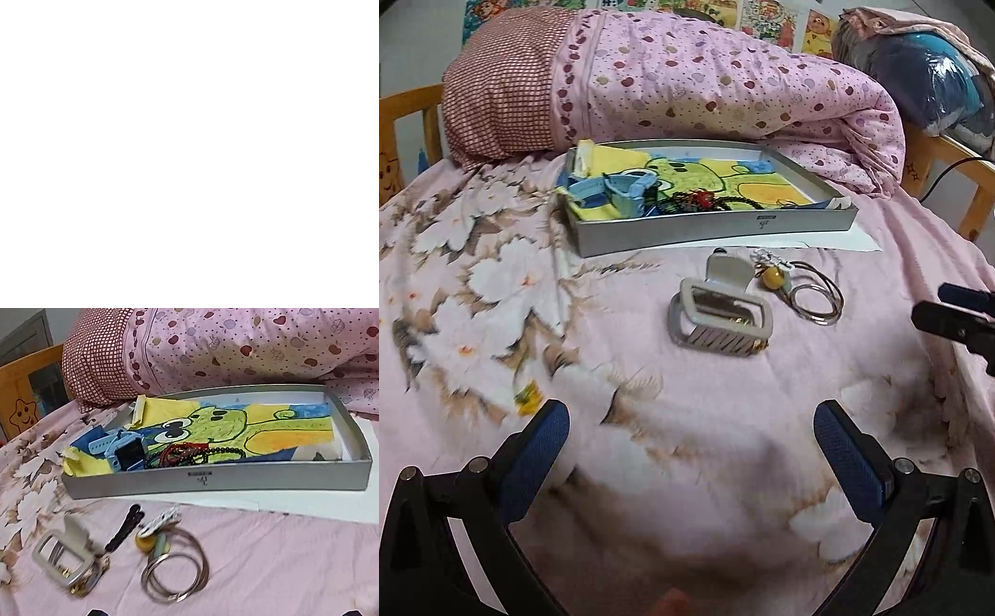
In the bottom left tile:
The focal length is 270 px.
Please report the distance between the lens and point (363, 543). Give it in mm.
172 mm
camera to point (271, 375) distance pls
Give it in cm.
43.5 cm
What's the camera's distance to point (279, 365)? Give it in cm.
40.5 cm
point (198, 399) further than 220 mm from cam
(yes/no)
yes
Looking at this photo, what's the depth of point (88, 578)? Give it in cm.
20.3 cm
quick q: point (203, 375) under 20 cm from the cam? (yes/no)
no
